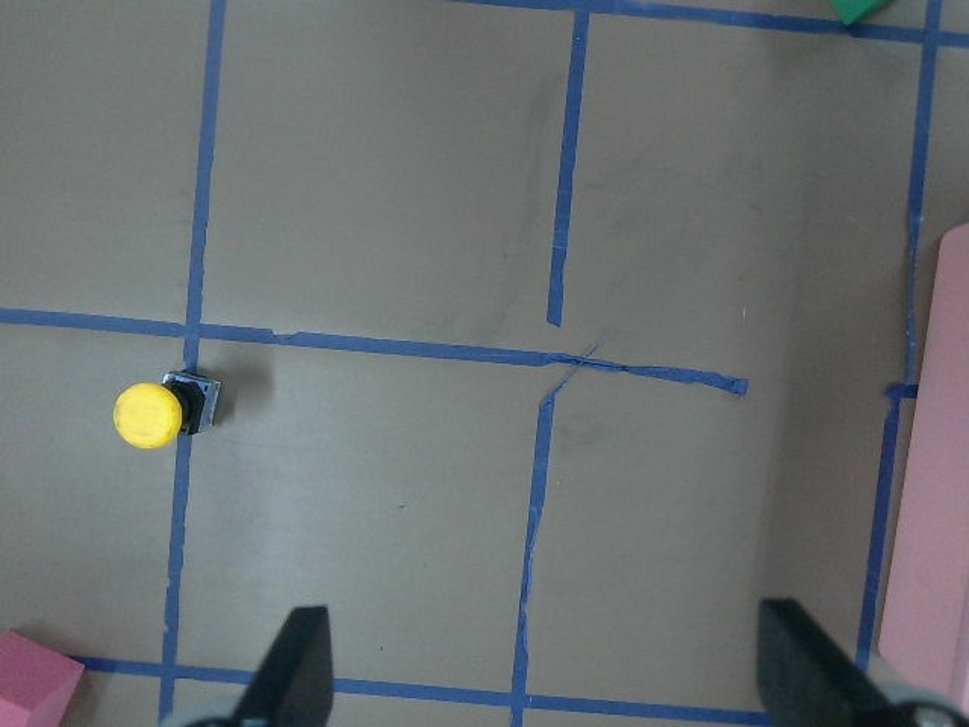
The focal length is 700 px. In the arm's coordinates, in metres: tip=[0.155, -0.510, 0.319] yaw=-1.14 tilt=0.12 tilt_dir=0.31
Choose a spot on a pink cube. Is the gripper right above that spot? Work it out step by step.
Pink cube: at (38, 677)
Spot straight below the gripper: (504, 458)
Error right in the picture ≈ -0.306 m
Error up in the picture ≈ -0.132 m
Picture right, in the arm's axes = (cos(yaw), sin(yaw)) = (cos(-1.14), sin(-1.14)) = (0.418, -0.909)
Picture up, in the arm's axes = (-sin(yaw), cos(yaw)) = (0.909, 0.418)
Move = error right * picture right + error up * picture up = -0.306 * (0.418, -0.909) + (-0.132) * (0.909, 0.418) = (-0.248, 0.223) m
Goal = tip + move = (0.155, -0.510) + (-0.248, 0.223) = (-0.093, -0.287) m
Distance to move = sqrt((-0.248)^2 + 0.223^2) = 0.334 m
Lined up (within 0.02 m)? 0.334 >= 0.02, so no
